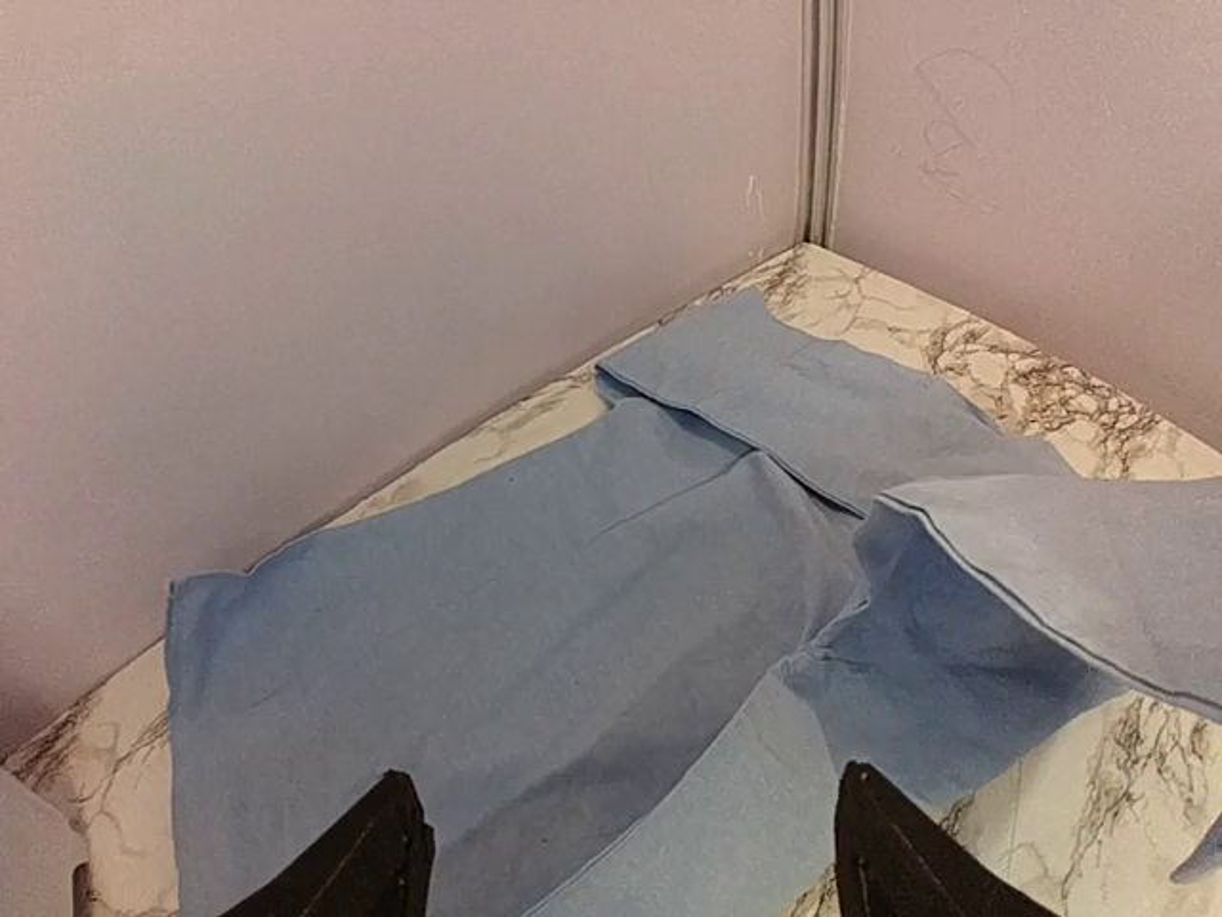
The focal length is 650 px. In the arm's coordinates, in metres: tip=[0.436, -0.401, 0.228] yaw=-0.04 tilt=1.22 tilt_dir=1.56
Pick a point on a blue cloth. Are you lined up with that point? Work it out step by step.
Blue cloth: at (625, 648)
Spot straight below the gripper: below the image
Gap right in the image ≈ -0.017 m
Gap up in the image ≈ 0.153 m
Image right, in the arm's axes = (cos(yaw), sin(yaw)) = (cos(-0.04), sin(-0.04)) = (0.999, -0.040)
Image up, in the arm's axes = (-sin(yaw), cos(yaw)) = (0.040, 0.999)
Move = gap right * image right + gap up * image up = -0.017 * (0.999, -0.040) + 0.153 * (0.040, 0.999) = (-0.011, 0.154) m
Goal = tip + move = (0.436, -0.401) + (-0.011, 0.154) = (0.425, -0.247) m
Length of the move = sqrt((-0.011)^2 + 0.154^2) = 0.154 m
Lined up (within 0.02 m)? 0.154 >= 0.02, so no
